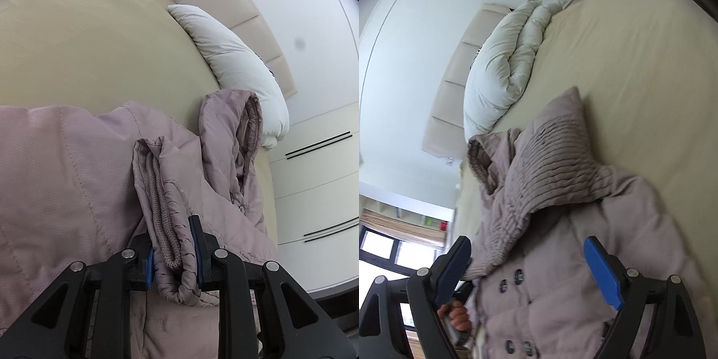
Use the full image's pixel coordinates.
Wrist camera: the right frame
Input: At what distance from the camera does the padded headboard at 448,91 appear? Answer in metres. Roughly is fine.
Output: 1.33
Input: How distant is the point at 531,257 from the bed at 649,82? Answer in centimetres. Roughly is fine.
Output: 25
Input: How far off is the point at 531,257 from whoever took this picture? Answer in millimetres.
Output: 209
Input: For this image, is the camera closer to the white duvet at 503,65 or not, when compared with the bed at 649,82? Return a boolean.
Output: false
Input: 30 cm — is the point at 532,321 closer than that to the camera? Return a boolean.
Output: true
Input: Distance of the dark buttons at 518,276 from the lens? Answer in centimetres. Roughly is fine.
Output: 22
